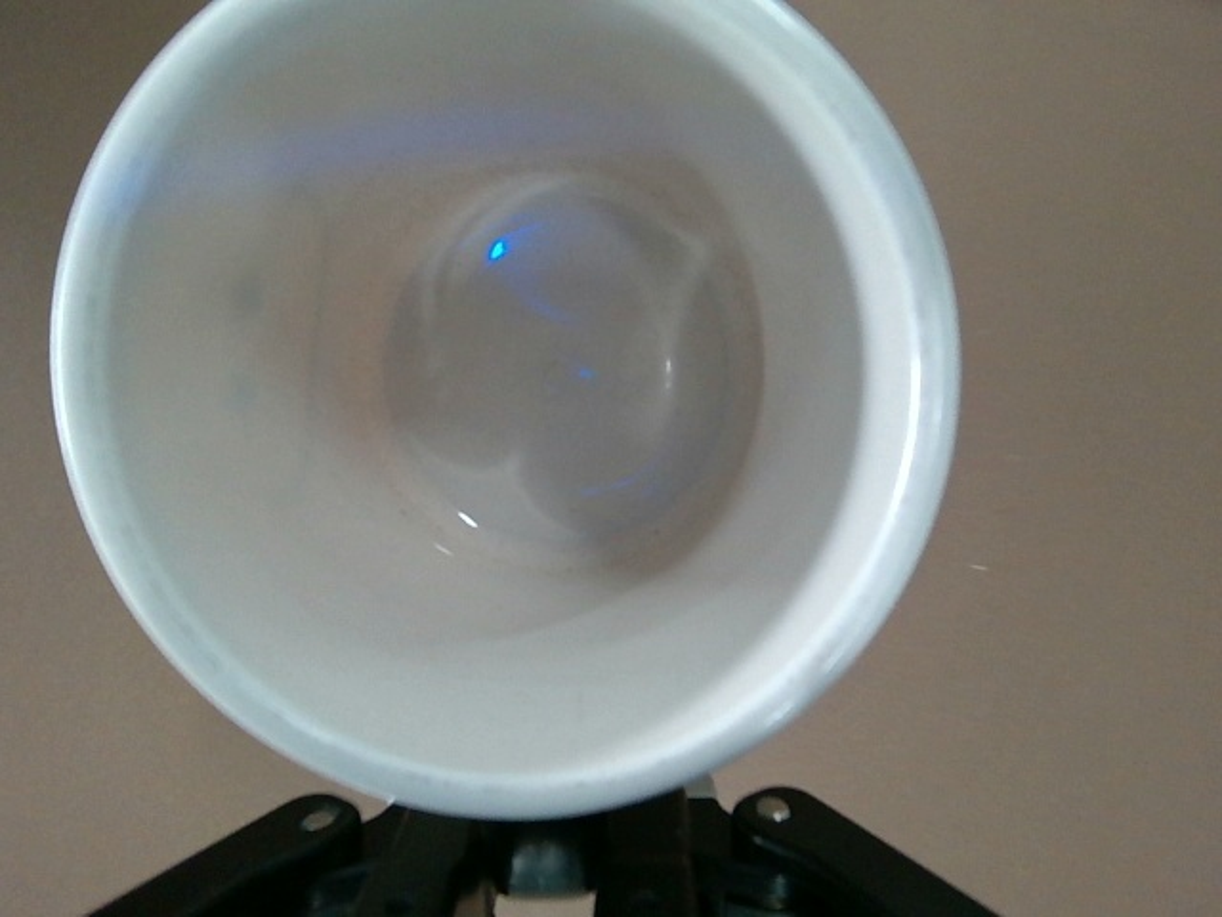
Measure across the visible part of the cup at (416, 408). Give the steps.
True size: about 9.6 cm
Edges: (56, 408), (955, 408)
Apparent size = 955 - 56 = 899 px
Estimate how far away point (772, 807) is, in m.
0.109
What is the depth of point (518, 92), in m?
0.109
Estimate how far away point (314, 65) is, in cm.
8.5
